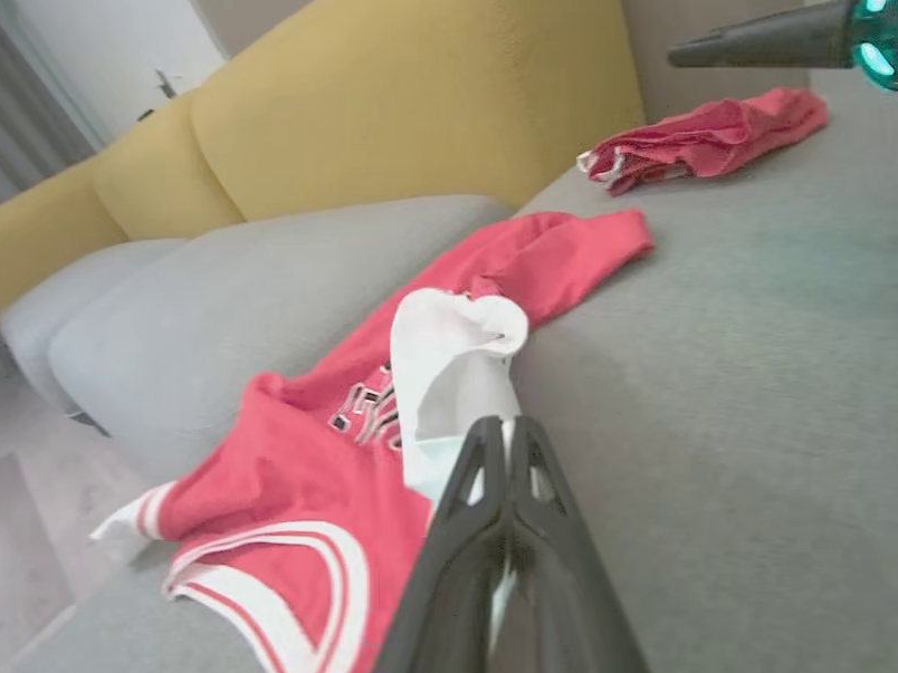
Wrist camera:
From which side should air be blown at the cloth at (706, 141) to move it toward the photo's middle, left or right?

right

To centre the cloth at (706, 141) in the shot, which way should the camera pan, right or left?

right

